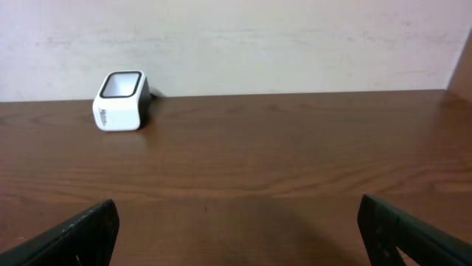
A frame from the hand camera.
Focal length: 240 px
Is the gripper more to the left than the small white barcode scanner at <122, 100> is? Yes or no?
No.

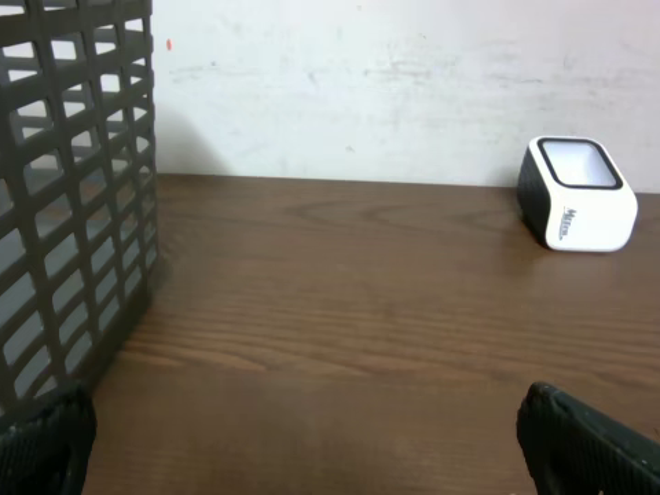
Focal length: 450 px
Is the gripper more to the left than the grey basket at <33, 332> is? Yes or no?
No.

